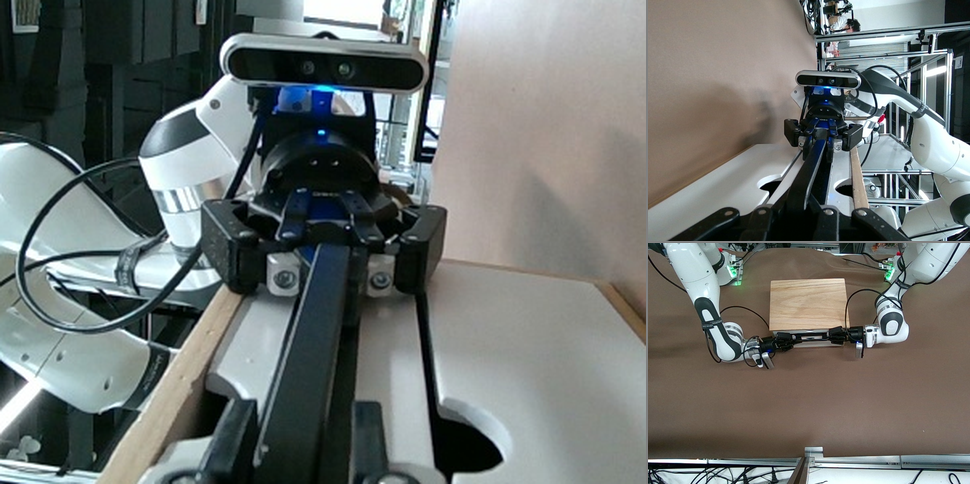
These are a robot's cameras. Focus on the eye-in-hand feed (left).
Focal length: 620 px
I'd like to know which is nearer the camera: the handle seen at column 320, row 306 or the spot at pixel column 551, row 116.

The handle seen at column 320, row 306.

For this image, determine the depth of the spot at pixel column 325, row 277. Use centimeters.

21.5 centimeters.

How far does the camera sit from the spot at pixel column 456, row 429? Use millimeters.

210 millimeters.

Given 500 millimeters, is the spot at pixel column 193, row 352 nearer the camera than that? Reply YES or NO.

YES.

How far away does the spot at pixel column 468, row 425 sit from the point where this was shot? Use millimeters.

211 millimeters.

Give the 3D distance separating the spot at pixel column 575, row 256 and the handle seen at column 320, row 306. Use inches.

11.3 inches.

